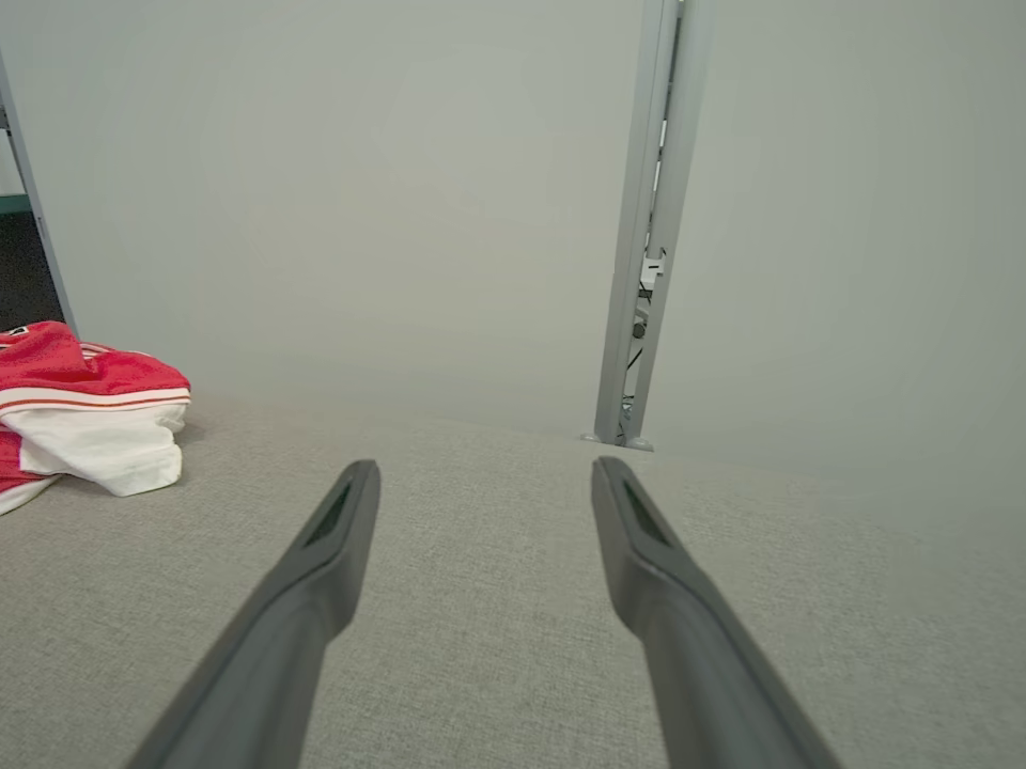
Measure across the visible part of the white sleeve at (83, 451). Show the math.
Physical size ≈ 10.5 cm
Endpoints: (20, 454), (178, 449)
Size in pixels = √((178 - 20)² + (454 - 449)²) = 158 px
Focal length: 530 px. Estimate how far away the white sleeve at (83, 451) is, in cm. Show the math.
Distance = focal length · physical size / size in pixels = 530 · 10.5 / 158 = 35.2 cm
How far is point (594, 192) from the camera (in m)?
0.652
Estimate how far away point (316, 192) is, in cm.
75.9
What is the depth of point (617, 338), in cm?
71.9
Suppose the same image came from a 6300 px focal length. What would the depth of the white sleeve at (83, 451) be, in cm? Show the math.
Distance = focal length · physical size / size in pixels = 6300 · 10.5 / 158 = 418.7 cm
